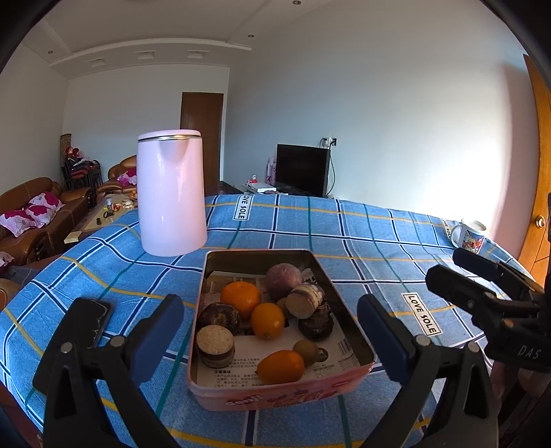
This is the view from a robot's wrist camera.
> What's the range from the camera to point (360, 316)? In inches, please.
4.0 in
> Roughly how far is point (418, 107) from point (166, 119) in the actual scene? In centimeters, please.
404.4 cm
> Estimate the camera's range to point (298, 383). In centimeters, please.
11.8 cm
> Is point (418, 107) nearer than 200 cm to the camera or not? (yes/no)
yes
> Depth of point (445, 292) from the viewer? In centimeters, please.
9.2 cm
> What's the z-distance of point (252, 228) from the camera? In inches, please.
17.9 in
